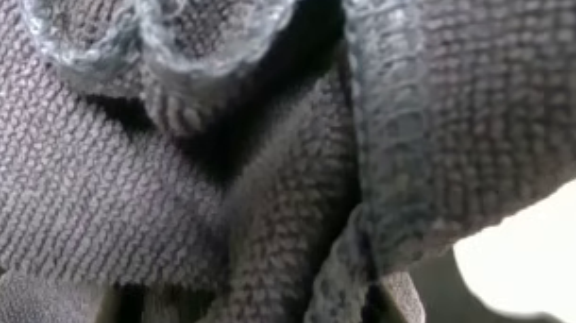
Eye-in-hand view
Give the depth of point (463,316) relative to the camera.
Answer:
Close to 32 centimetres.
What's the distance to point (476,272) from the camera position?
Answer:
It's roughly 32 centimetres from the lens.
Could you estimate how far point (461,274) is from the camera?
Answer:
Maybe 32 centimetres.
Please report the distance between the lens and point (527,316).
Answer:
Point (527,316) sits about 34 centimetres away.
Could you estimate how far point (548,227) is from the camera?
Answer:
It's roughly 31 centimetres from the lens.
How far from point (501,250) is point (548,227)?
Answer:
The distance is about 2 centimetres.
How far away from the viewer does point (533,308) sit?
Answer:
32 centimetres or so.
